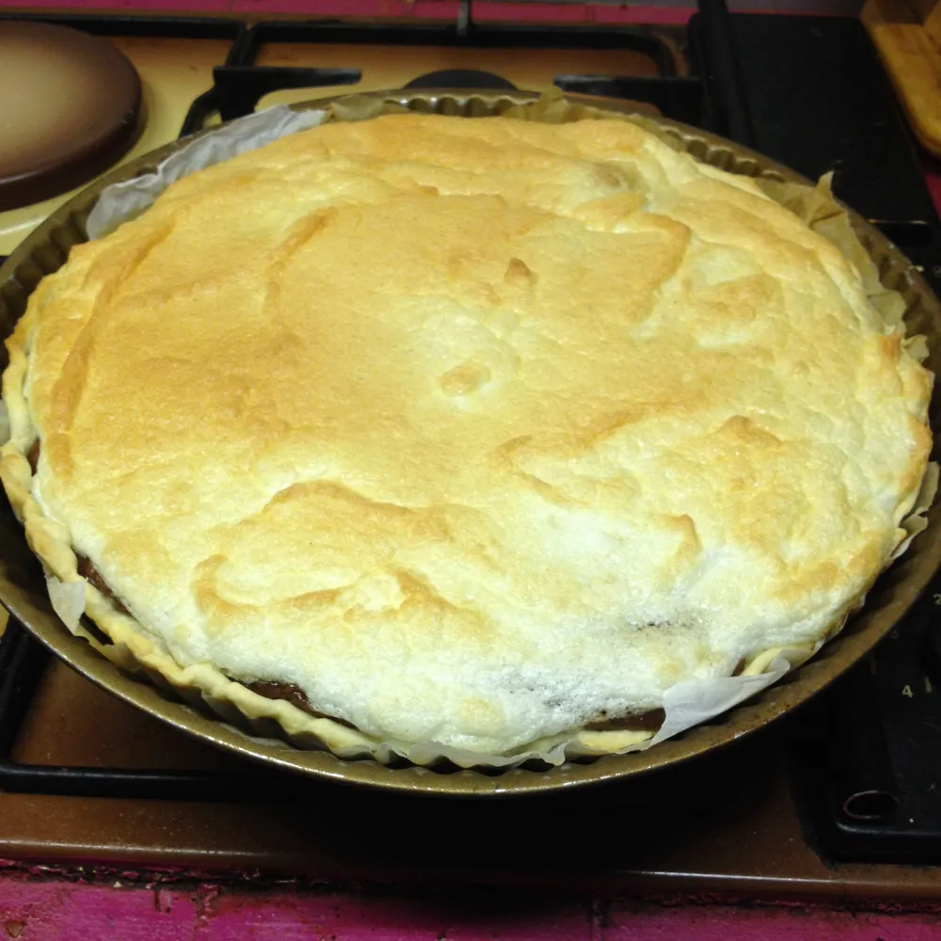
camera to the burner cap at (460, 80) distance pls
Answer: 627 millimeters.
